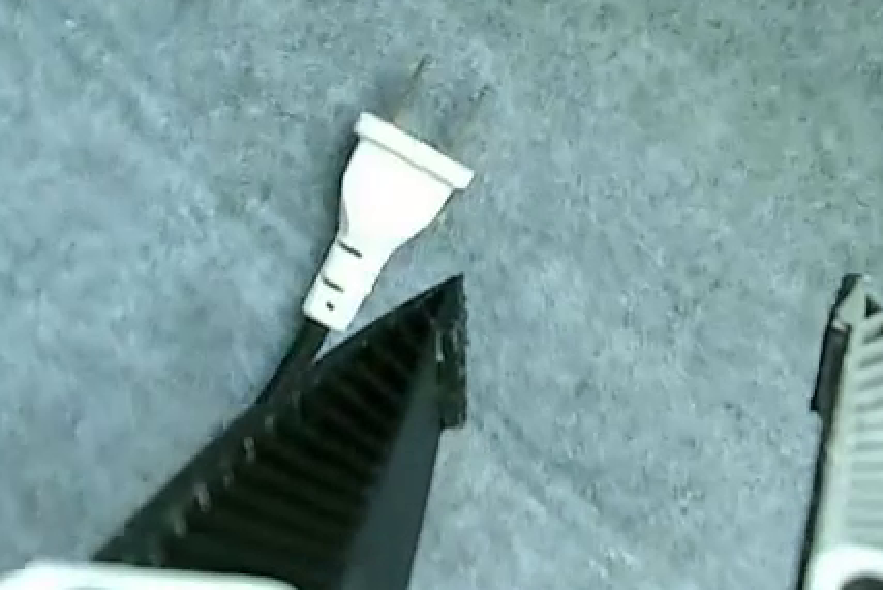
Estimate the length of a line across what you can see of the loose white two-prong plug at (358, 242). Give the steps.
Actual size ≈ 3.9 cm
Endpoints: (312, 320), (419, 141)
Apparent size = sqrt((419 - 312)^2 + (320 - 141)^2) = 209 px
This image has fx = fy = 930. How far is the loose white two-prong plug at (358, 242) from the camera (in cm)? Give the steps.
Distance = focal length * actual size / apparent size = 930 * 3.9 / 209 = 17.4 cm
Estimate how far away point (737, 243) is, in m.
0.187
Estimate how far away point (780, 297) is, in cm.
18.7
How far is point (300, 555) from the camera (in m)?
0.083
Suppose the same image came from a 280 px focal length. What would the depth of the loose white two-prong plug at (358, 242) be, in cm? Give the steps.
Distance = focal length * actual size / apparent size = 280 * 3.9 / 209 = 5.2 cm
